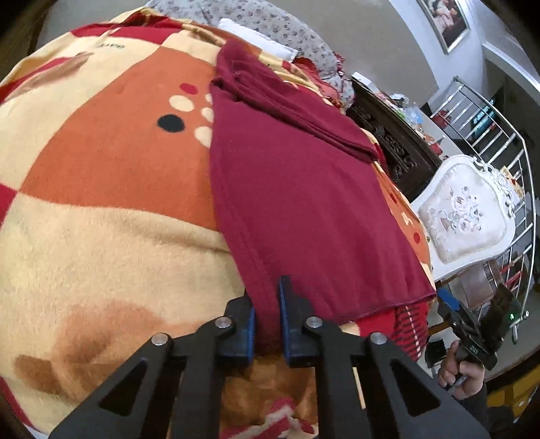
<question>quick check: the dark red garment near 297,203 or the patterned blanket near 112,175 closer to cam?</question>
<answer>patterned blanket</answer>
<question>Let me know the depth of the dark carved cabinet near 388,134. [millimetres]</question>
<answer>1078</answer>
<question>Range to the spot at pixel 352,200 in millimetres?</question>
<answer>227</answer>
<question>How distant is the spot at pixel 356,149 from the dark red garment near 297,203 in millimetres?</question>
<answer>297</answer>
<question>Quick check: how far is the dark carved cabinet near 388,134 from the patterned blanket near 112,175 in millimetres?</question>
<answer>1421</answer>
